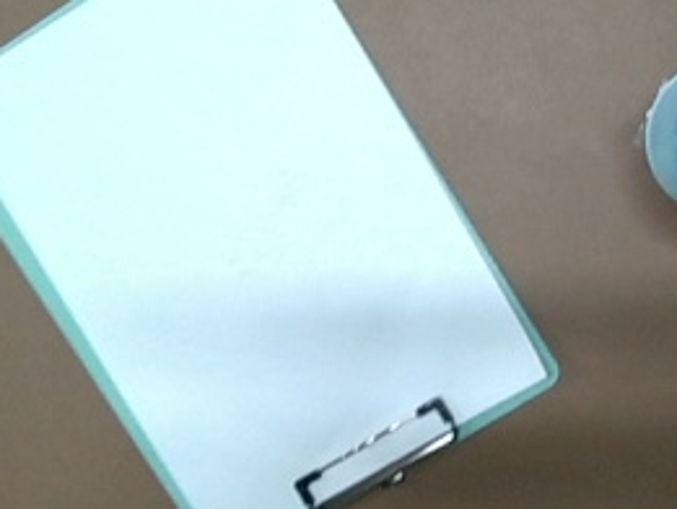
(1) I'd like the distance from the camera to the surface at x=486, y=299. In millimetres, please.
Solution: 534
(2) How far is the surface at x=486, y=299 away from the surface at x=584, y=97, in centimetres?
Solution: 11.9
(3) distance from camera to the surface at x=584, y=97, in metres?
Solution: 0.519
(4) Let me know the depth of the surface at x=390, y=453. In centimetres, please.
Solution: 54.5
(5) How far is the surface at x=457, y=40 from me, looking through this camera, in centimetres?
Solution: 52.6
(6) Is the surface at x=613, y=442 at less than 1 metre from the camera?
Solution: Yes.
